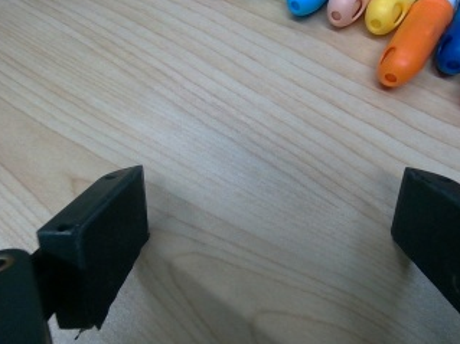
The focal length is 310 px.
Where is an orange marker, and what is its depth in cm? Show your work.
Pixel: (410, 48)
Edges: (399, 29), (432, 49)
Size in pixels = √((432 - 399)² + (49 - 29)²) = 39 px
True size ≈ 1.5 cm
Depth = focal length × true size / size in pixels = 310 × 1.5 / 39 = 11.9 cm
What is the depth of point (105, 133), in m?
0.120
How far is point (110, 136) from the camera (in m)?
0.119
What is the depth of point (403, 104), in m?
0.125
